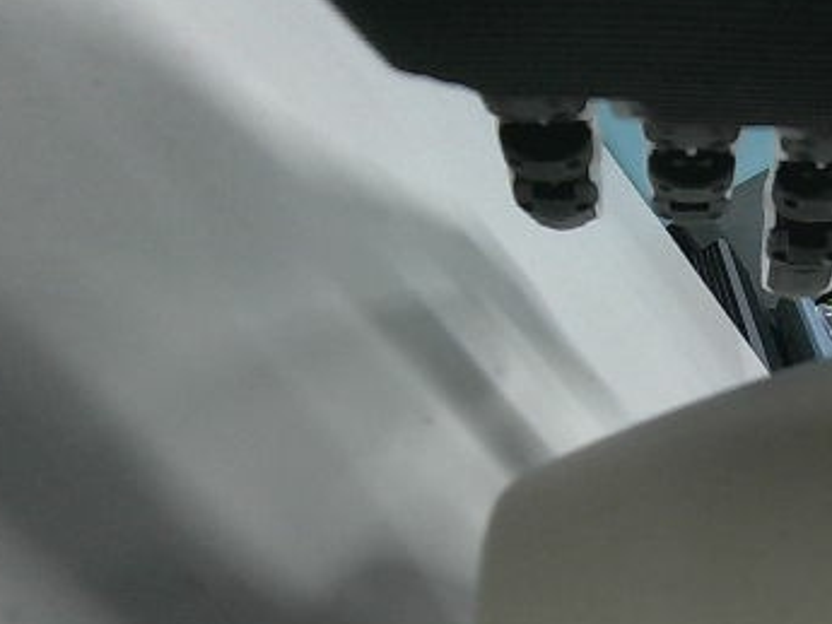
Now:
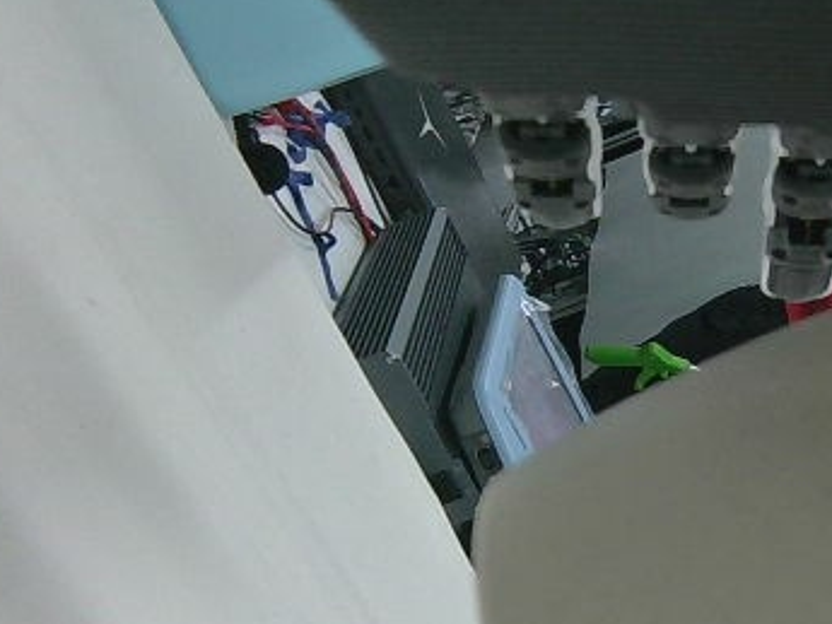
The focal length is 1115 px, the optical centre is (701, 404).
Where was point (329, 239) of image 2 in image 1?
hidden
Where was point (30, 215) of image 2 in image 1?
[675, 369]
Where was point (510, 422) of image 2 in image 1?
out of view
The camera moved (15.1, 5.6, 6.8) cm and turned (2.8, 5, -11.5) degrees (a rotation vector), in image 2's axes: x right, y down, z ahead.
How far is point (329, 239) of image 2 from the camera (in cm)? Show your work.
Same point in image 1: hidden, so can't triangulate
Depth ≈ 73.4 cm
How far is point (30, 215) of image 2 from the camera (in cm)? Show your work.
Same point in image 1: (675, 369)
Lens distortion: small
With the camera's turn undone = (675, 369) rotated by (-2.8, -5, 11.5) degrees = (580, 409)
Parallax in x = 580 - 30 = 550 px
Pixels from centre = 580 - 701 = -121 px
Depth = (focal length * move right - pixels from centre * move ahead) / parallax = (1115 * 15.1 - (-121) * 6.8) / 550 = (16836.5 - (-822.8)) / 550 = 17659.3 / 550 = 32.1 cm
